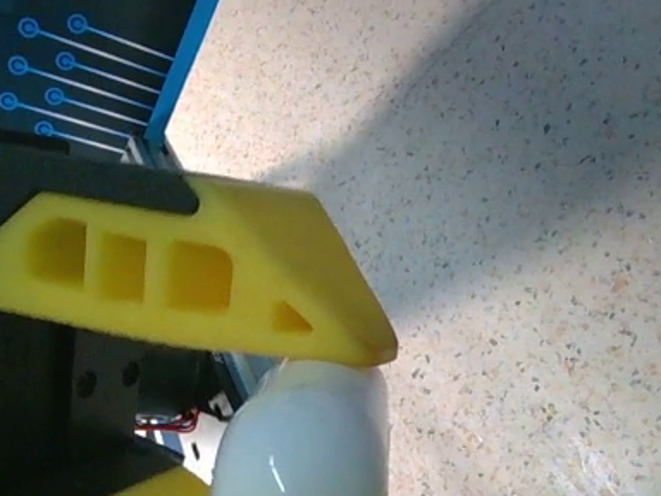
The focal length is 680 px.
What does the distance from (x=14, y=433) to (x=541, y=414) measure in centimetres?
20.1

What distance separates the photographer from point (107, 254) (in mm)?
101

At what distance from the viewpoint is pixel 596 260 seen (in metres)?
0.26

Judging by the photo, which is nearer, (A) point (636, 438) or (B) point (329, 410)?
(B) point (329, 410)

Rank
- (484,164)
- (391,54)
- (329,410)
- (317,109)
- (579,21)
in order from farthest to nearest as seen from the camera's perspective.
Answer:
(317,109), (391,54), (484,164), (579,21), (329,410)

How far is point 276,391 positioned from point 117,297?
0.04 meters

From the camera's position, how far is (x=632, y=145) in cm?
26.3

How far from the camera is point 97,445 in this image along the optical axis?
15.3 centimetres

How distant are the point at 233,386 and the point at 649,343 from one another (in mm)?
272

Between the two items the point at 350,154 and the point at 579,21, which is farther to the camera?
the point at 350,154

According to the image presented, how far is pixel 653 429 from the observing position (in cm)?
23.2

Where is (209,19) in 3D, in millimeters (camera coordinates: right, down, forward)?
(-110, -204, 620)

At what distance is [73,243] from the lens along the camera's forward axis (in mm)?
106

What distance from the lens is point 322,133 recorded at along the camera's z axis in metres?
0.43

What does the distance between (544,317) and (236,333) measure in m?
0.20

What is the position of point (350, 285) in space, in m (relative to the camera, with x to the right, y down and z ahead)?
(0.003, 0.006, 0.105)

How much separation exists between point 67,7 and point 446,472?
534 millimetres

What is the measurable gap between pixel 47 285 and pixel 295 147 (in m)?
0.36

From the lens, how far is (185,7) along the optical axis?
66.4 cm

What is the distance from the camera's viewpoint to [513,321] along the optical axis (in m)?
0.29

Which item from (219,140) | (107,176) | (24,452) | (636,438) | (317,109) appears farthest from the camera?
(219,140)

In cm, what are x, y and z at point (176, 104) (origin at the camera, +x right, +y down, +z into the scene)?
(-15.0, -13.8, 66.1)

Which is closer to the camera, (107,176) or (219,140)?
(107,176)
